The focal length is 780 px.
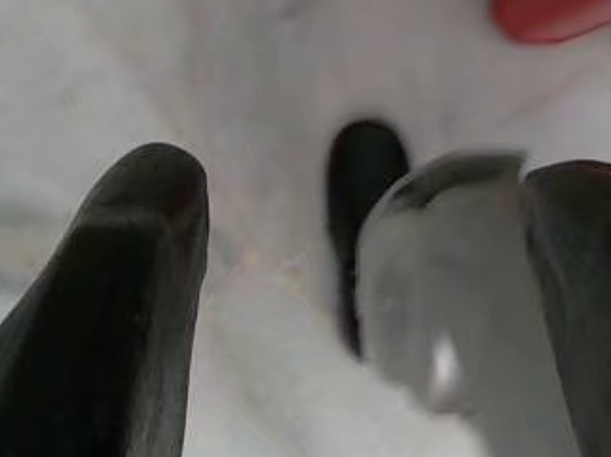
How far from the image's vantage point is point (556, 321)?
0.10 metres

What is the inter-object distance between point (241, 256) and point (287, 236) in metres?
0.04

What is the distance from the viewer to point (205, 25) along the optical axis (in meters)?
0.61

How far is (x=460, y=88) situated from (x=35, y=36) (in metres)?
0.35

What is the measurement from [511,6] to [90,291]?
0.57 m

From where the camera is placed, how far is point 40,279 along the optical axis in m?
0.07

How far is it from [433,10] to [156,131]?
24.6 centimetres

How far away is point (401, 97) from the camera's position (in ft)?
2.04

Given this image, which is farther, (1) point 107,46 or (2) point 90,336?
(1) point 107,46

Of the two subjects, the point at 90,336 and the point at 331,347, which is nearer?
the point at 90,336

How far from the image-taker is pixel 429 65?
616mm

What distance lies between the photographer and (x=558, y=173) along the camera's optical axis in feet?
0.32

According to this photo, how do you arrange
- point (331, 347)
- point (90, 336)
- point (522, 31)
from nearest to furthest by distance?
point (90, 336) → point (522, 31) → point (331, 347)

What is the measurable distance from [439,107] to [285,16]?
0.477 ft

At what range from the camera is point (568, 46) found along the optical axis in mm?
613

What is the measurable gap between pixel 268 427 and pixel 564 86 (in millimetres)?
373

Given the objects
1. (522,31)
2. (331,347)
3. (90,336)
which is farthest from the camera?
(331,347)

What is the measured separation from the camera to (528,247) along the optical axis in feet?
0.36

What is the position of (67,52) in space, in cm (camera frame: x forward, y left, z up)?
(61.8, 19.3, 14.4)

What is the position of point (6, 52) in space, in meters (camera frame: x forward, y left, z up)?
(0.618, 0.243, 0.144)

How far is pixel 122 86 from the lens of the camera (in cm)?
62.2

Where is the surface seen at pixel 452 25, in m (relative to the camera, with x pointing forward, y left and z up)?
(0.611, -0.120, 0.165)
